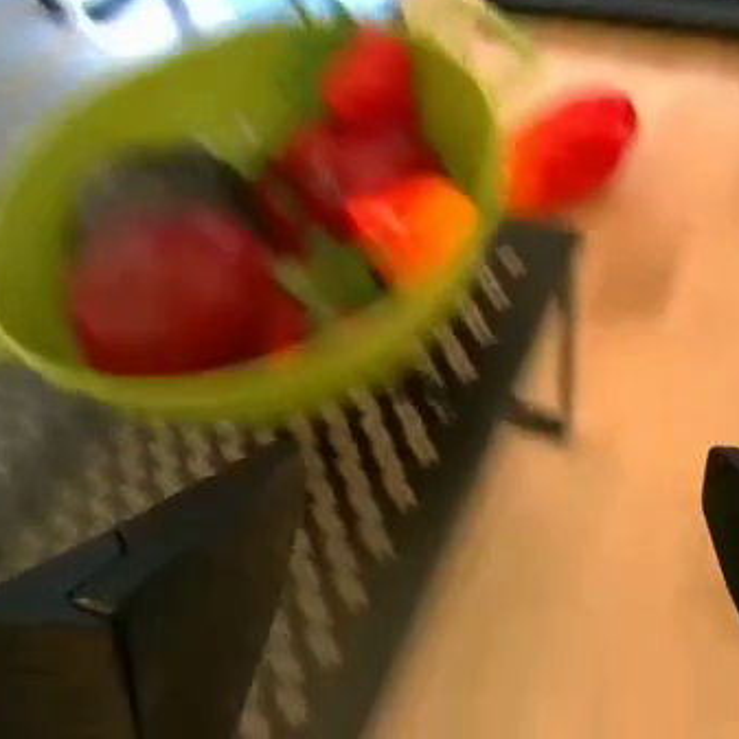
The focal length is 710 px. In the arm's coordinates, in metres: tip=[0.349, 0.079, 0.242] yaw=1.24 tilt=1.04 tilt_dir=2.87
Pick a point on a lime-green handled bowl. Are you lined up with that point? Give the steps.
Lime-green handled bowl: pixel (231, 389)
Where the gripper would land if it went straight down: below the picture
Gap right in the picture ≈ -0.058 m
Gap up in the picture ≈ 0.039 m
Picture right, in the arm's axes = (cos(yaw), sin(yaw)) = (cos(1.24), sin(1.24)) = (0.325, 0.946)
Picture up, in the arm's axes = (-sin(yaw), cos(yaw)) = (-0.946, 0.325)
Move = gap right · picture right + gap up · picture up = -0.058 · (0.325, 0.946) + 0.039 · (-0.946, 0.325) = (-0.056, -0.042) m
New position = tip + move = (0.349, 0.079) + (-0.056, -0.042) = (0.293, 0.037) m
Distance to move = √((-0.056)² + (-0.042)²) = 0.070 m
Lined up (within 0.02 m)? 0.070 ≥ 0.02, so no
